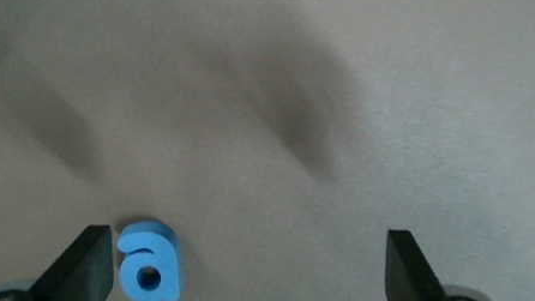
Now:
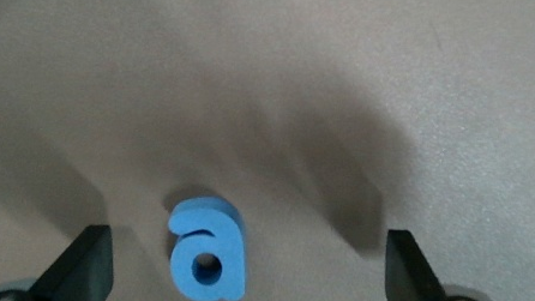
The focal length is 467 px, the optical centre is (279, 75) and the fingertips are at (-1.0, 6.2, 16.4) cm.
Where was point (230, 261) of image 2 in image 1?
[167, 272]
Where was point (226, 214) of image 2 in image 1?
[162, 235]
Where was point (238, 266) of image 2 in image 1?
[173, 276]
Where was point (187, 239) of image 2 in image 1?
[132, 255]
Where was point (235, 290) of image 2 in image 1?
[172, 294]
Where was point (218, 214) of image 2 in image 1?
[157, 236]
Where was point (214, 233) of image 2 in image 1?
[153, 250]
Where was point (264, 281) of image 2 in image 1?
[196, 286]
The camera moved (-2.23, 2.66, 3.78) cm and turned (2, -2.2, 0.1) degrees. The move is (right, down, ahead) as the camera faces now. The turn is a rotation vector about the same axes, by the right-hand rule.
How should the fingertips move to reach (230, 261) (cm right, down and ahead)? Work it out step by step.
In image 1: (167, 272)
Lens distortion: small
Corrected for the turn = (167, 272) rotated by (-2, 2.2, -0.1) degrees = (185, 290)
Parallax in x = 185 - 230 = -45 px
Pixels from centre = 185 - 279 = -94 px
Depth = (focal length * move right - pixels from centre * move ahead) / parallax = (467 * (-2.23) - (-94) * 3.78) / (-45) = (-1041.41 - (-355.32)) / (-45) = -686.09 / (-45) = 15.2 cm
Right of the camera = (x - centre x) * depth / focal length = (230 - 279) * 15.2 / 467 = -1.6 cm
Down from the camera = (y - centre y) * depth / focal length = (261 - 75) * 15.2 / 467 = 6.1 cm
From the fingertips = (right, down, depth) - fingertips = (-1.6, 6.1, 15.2) - (-1.0, 6.2, 16.4) = (-0.6, -0.1, -1.2) cm
If I closed now, would that point be between the fingertips? yes
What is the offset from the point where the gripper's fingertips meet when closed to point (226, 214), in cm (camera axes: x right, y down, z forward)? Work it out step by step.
In image 1: (162, 235)
Lens distortion: small
Corrected for the turn = (162, 235) rotated by (-2, 2.2, -0.1) degrees = (180, 252)
Parallax in x = 180 - 226 = -46 px
Pixels from centre = 180 - 279 = -99 px
Depth = (focal length * move right - pixels from centre * move ahead) / parallax = (467 * (-2.23) - (-99) * 3.78) / (-46) = (-1041.41 - (-374.22)) / (-46) = -667.19 / (-46) = 14.5 cm
Right of the camera = (x - centre x) * depth / focal length = (226 - 279) * 14.5 / 467 = -1.6 cm
Down from the camera = (y - centre y) * depth / focal length = (214 - 75) * 14.5 / 467 = 4.3 cm
From the fingertips = (right, down, depth) - fingertips = (-1.6, 4.3, 14.5) - (-1.0, 6.2, 16.4) = (-0.6, -1.9, -1.9) cm
If I closed now, would that point be between the fingertips? no
